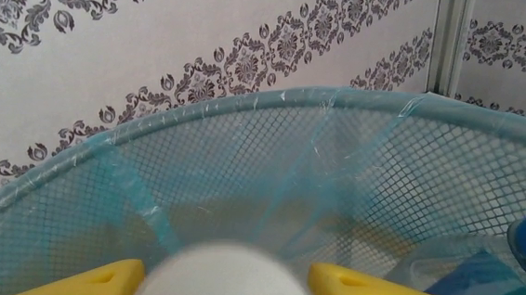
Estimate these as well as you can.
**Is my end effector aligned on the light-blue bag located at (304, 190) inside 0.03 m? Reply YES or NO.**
NO

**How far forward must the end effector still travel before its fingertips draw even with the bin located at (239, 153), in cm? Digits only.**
8.7

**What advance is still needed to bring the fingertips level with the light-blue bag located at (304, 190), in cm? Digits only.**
8.5

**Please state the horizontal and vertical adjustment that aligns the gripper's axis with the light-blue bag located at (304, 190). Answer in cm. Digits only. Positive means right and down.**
(3.9, 2.8)

